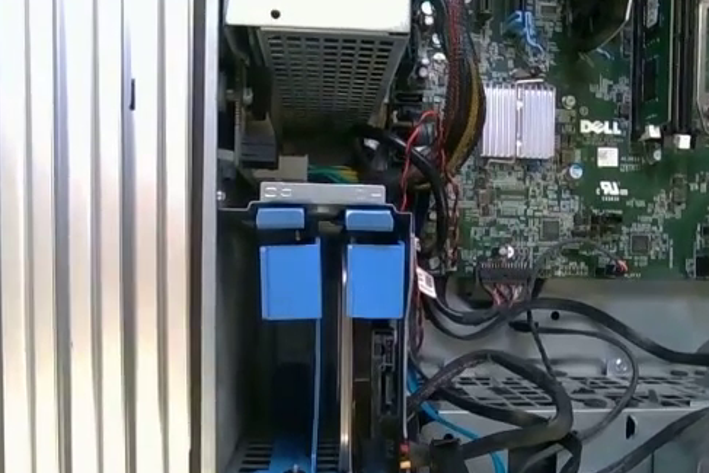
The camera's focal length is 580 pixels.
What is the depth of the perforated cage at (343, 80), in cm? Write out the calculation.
Actual size ~ 4.9 cm
Edges: (272, 77), (389, 82)
Apparent size = sqrt((389 - 272)**2 + (82 - 77)**2) = 117 px
Distance = focal length * actual size / apparent size = 580 * 4.9 / 117 = 24.3 cm
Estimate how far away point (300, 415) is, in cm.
33.5
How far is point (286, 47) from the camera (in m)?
0.207
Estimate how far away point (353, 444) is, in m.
0.213
